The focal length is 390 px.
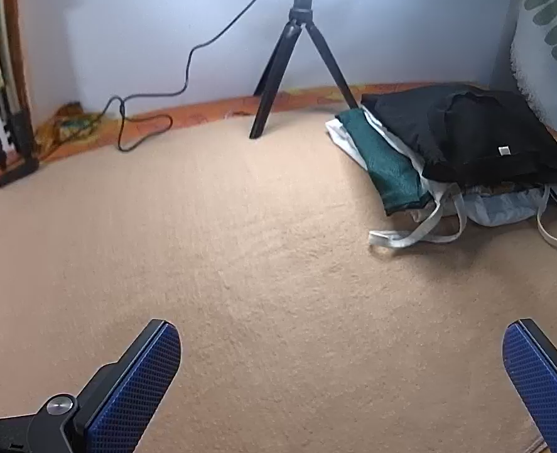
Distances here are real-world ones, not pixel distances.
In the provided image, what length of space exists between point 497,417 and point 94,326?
12.00 inches

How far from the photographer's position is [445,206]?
1.108 ft

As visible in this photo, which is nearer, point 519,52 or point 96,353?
point 96,353

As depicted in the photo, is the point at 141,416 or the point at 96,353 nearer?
the point at 141,416

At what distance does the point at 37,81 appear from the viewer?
0.463 metres

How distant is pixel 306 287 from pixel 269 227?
7.8 centimetres

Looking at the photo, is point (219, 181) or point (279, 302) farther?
point (219, 181)

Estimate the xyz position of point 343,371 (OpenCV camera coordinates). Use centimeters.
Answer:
(4.2, 9.9, 24.9)

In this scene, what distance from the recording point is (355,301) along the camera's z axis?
0.295 meters

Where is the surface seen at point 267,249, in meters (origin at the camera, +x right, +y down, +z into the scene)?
(-0.010, 0.020, 0.340)

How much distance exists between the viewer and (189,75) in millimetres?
550

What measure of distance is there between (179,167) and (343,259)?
229 millimetres

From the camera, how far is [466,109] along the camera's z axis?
1.248ft

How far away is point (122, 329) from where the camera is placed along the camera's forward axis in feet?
0.899

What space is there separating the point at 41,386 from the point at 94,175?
272 mm

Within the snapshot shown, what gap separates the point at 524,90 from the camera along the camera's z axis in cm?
66.5

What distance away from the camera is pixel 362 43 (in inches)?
24.29

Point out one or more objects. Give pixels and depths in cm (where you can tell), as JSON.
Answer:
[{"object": "black garment", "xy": [481, 142], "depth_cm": 34.9}, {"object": "folded stand", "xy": [7, 54]}, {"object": "tripod", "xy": [301, 15], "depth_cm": 45.0}, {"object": "tan blanket", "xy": [237, 295], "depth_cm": 30.1}]
